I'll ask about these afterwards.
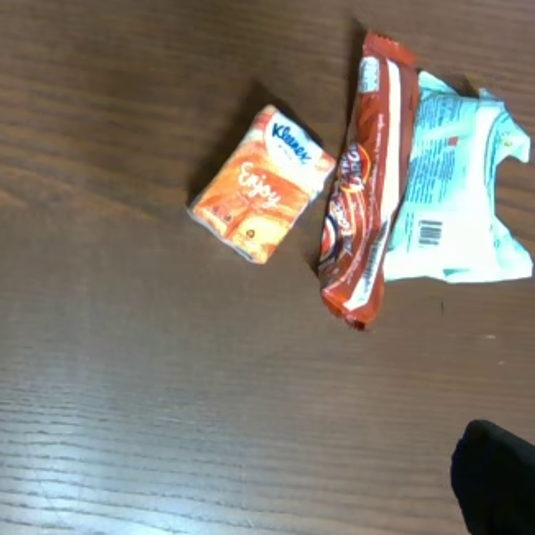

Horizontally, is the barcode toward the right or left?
Right.
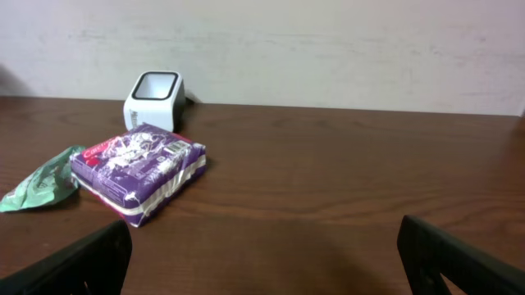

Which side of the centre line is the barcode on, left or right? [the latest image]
Left.
